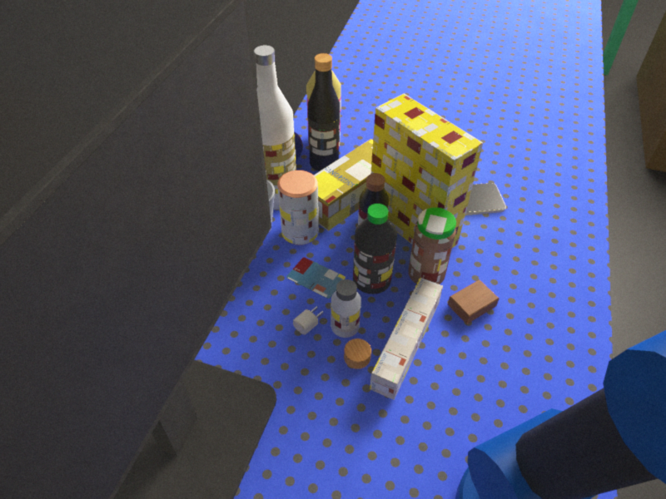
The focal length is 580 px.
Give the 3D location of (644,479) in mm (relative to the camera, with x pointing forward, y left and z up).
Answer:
(435, -235, -174)

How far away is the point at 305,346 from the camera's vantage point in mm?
879

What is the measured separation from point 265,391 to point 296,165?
1.652 ft

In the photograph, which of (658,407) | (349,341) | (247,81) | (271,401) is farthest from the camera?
(349,341)

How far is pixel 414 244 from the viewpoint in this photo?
90.5 centimetres

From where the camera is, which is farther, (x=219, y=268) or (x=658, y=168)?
(x=658, y=168)

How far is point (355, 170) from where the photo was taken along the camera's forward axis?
3.431 feet

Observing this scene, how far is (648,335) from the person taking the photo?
164.3cm

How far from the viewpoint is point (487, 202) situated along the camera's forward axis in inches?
42.49

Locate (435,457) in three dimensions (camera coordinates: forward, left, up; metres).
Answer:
(0.766, -0.137, -0.276)

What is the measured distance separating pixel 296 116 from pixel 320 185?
1.033 ft

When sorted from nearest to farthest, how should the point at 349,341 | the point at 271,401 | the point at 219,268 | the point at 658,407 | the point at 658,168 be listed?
the point at 658,407, the point at 219,268, the point at 271,401, the point at 349,341, the point at 658,168

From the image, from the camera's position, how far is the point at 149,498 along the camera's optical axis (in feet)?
2.36

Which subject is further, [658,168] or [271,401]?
[658,168]

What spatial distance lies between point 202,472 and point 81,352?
1.104ft

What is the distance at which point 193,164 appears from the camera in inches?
22.70

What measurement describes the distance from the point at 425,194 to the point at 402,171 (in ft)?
0.18

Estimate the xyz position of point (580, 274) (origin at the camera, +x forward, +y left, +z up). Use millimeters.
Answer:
(976, -419, -42)

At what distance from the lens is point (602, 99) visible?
4.329 feet

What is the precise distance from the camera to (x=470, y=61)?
1424 millimetres

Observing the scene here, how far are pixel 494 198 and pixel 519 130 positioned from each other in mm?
242

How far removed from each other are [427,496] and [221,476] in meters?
0.26
